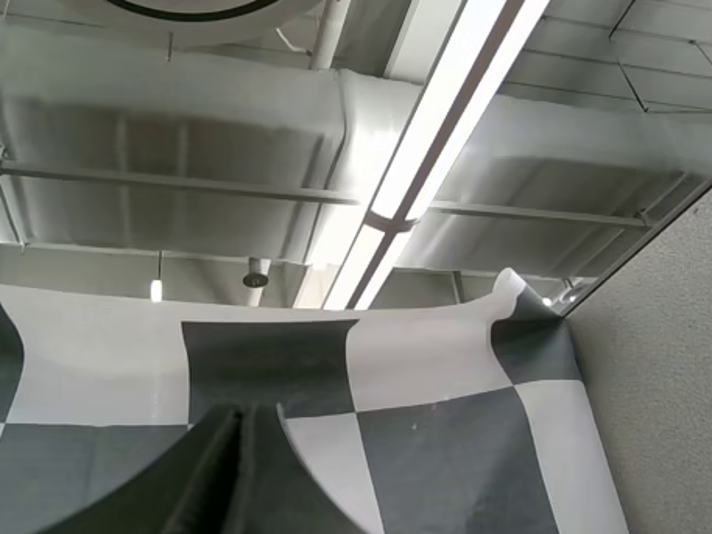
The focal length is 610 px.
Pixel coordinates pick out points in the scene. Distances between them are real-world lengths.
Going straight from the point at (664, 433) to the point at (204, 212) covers 6.9 ft.
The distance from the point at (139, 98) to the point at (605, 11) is 6.3 ft.
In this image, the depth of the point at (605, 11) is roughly 8.4 ft.
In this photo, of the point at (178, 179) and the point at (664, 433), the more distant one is the point at (178, 179).
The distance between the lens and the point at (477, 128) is 7.2 ft.
